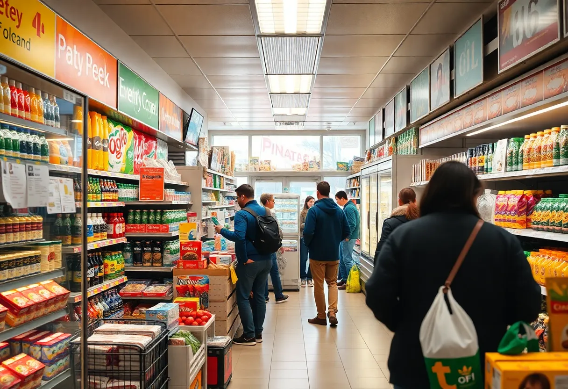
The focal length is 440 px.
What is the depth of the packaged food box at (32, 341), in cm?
218.0
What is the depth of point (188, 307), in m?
3.861
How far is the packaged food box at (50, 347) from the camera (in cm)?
222.7
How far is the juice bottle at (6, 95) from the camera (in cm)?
236.7
